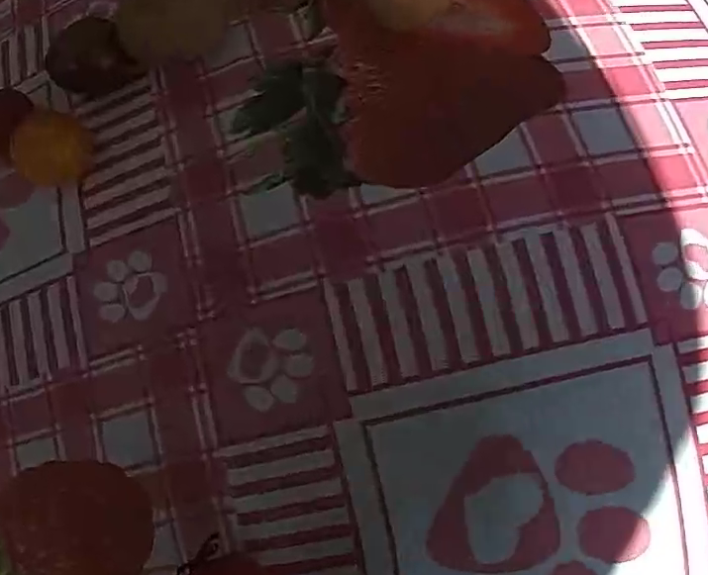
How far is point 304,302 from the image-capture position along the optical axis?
5.18 inches

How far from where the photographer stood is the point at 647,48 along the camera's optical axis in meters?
0.14

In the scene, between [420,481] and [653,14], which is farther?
[653,14]

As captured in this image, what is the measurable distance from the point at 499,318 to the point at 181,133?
0.09 m

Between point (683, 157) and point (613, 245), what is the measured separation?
0.03 metres

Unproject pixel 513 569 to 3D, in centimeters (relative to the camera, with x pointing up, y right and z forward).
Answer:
(-5.5, 3.4, 11.2)

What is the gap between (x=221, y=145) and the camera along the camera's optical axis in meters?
0.14

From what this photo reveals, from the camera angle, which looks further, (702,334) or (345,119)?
(345,119)

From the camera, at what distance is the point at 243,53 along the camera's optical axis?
0.15 metres

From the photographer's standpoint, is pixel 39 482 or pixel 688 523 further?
pixel 39 482

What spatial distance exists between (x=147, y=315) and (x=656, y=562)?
0.414ft

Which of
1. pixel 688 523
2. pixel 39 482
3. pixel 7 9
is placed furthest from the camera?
pixel 7 9

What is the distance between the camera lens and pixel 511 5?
145 mm

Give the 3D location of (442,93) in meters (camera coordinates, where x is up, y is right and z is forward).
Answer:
(0.047, 0.022, 0.140)

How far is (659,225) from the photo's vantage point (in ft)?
0.41

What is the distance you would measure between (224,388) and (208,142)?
0.06 meters

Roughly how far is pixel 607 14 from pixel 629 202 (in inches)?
2.20

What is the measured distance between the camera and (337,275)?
0.433 ft

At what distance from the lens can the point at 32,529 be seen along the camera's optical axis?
0.13 metres

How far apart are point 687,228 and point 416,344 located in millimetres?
70

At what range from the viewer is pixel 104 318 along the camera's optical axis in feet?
0.45

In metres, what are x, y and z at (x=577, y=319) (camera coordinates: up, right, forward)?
(-0.004, 0.047, 0.123)

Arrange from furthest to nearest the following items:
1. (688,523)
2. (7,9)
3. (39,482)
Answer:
(7,9) > (39,482) > (688,523)
